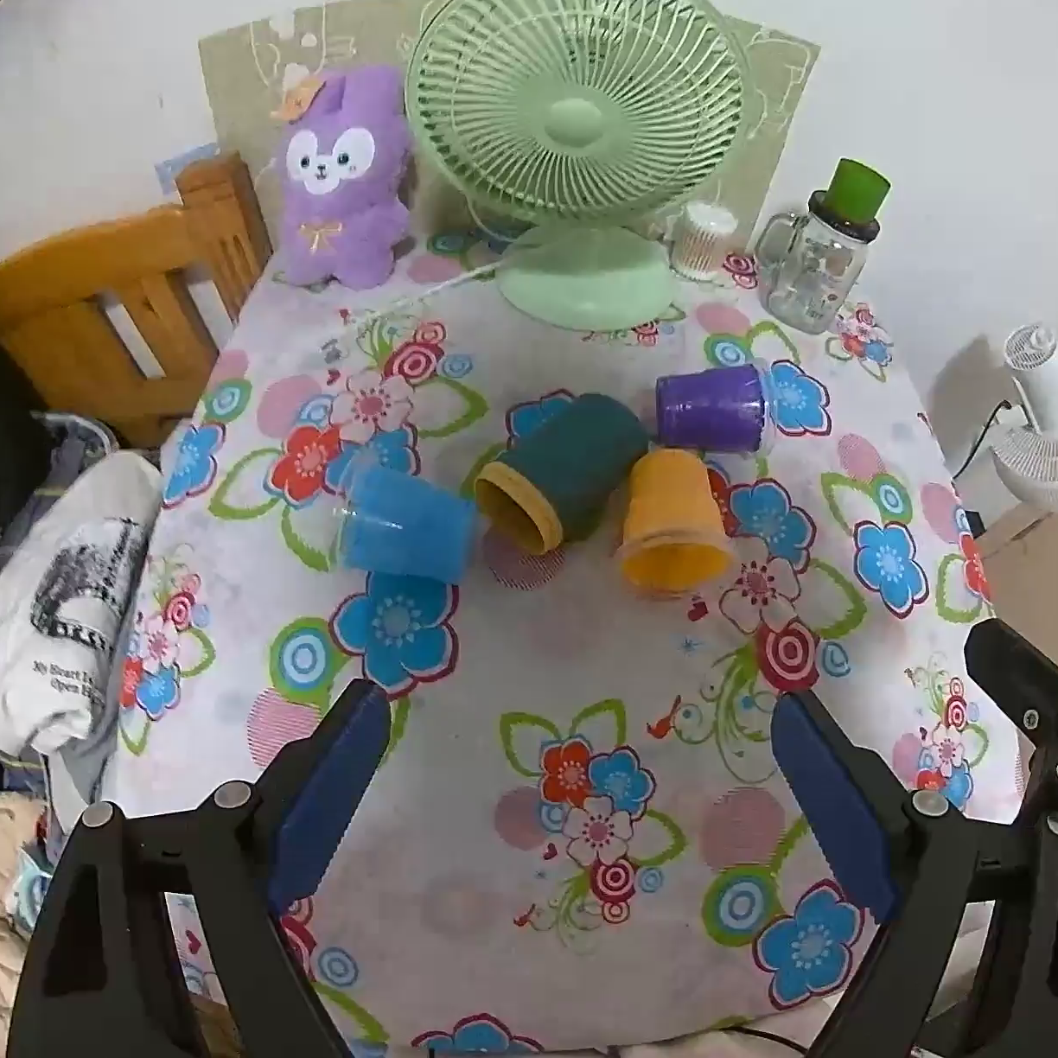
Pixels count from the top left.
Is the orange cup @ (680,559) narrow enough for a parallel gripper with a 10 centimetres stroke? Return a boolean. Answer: true
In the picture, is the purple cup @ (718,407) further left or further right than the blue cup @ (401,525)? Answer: right
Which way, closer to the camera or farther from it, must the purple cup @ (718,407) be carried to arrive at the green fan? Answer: closer
